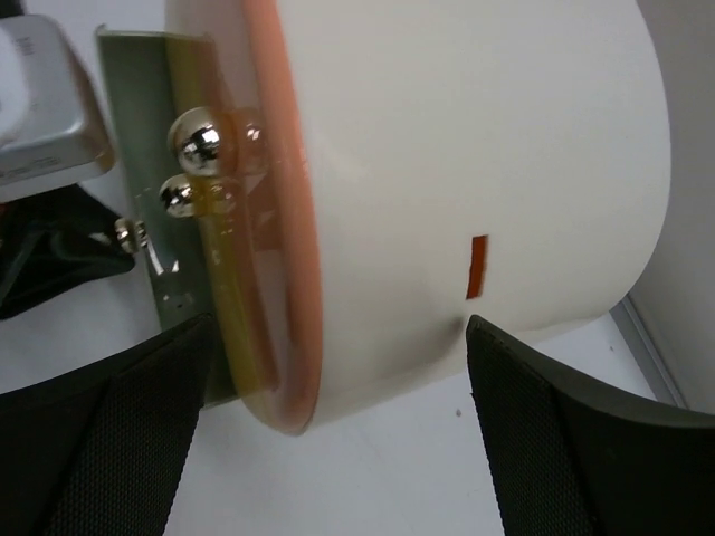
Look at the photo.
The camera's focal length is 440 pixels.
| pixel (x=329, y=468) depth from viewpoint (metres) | 0.368 |
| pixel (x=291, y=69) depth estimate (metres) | 0.101 |
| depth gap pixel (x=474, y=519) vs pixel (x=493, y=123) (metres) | 0.288 |
